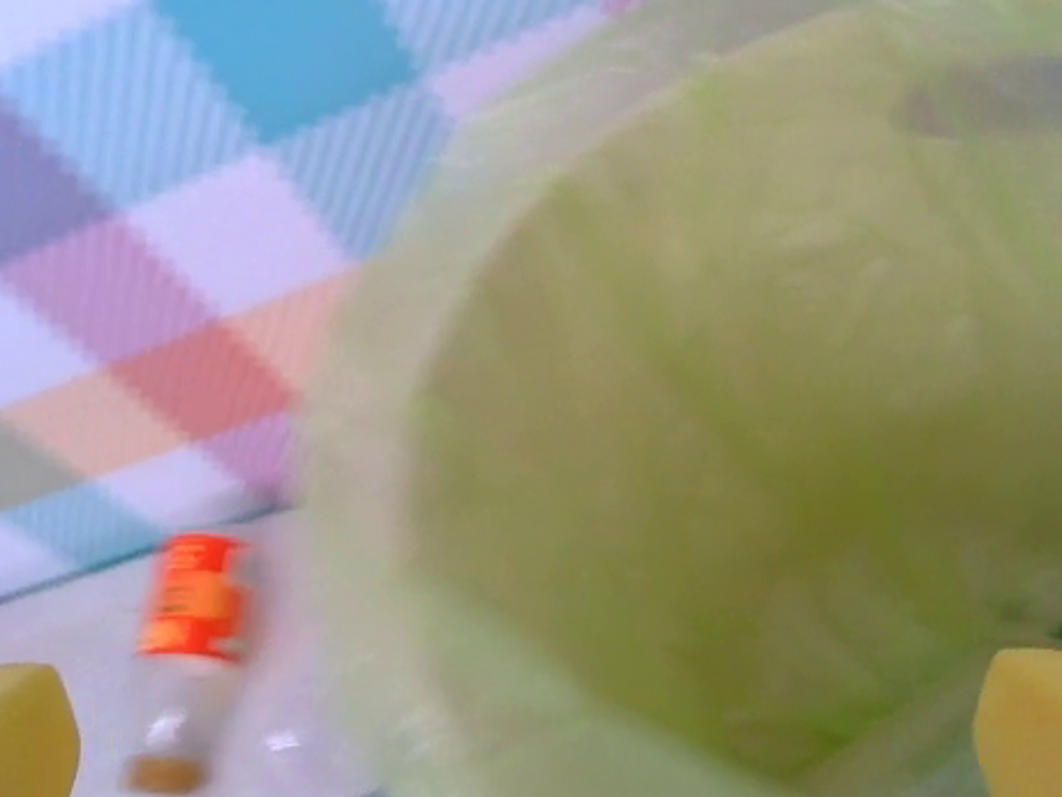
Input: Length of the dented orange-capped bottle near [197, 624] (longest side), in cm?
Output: 15.1
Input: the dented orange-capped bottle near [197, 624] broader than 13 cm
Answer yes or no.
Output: No
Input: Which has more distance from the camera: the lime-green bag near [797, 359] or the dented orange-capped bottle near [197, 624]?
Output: dented orange-capped bottle
